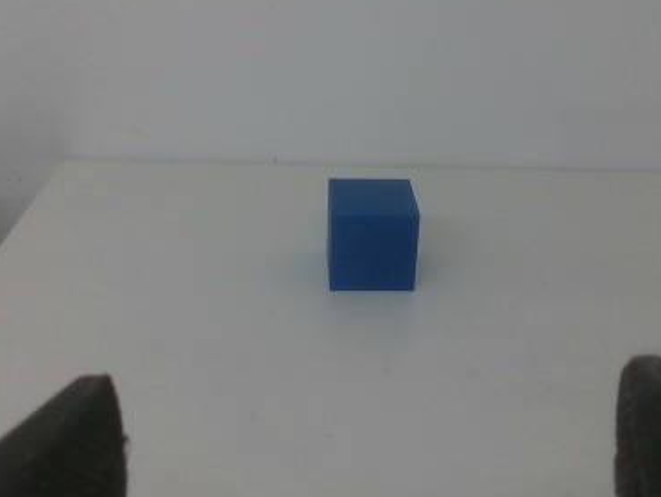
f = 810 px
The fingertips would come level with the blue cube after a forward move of 33 centimeters.
